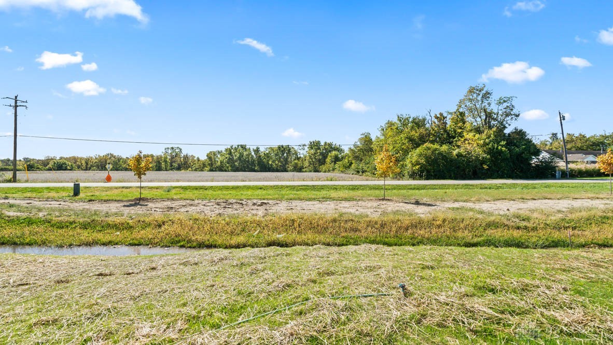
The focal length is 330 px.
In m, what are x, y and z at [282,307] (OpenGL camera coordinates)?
(-0.30, -1.65, -4.03)

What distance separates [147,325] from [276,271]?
2.27 metres

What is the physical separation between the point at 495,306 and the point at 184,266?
4927 millimetres

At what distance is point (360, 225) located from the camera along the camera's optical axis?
39.1ft

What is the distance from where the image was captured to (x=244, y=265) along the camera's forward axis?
235 inches

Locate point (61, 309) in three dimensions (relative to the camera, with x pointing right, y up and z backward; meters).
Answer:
(-2.99, -1.68, -4.02)

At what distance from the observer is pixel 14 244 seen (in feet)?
34.9

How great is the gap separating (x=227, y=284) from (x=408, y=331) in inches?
104

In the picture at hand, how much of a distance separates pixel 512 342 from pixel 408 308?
41.5 inches

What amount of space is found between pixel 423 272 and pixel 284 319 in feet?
8.76

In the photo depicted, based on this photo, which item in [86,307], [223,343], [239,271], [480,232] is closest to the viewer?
[223,343]

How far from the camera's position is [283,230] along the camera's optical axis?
11531 millimetres

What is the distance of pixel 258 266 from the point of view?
229 inches

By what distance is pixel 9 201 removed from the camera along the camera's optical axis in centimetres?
1847

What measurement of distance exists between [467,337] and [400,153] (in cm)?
4787

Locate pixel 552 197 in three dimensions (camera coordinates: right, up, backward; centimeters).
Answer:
(1486, -150, -1986)

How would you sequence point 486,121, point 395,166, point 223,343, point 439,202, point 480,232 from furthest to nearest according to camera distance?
point 486,121 → point 395,166 → point 439,202 → point 480,232 → point 223,343

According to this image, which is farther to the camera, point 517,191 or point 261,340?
point 517,191

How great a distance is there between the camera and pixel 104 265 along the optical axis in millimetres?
6266

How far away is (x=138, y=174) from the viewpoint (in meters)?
21.1

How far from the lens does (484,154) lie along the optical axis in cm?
4228

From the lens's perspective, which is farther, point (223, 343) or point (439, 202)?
point (439, 202)

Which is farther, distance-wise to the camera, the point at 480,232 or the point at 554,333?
the point at 480,232
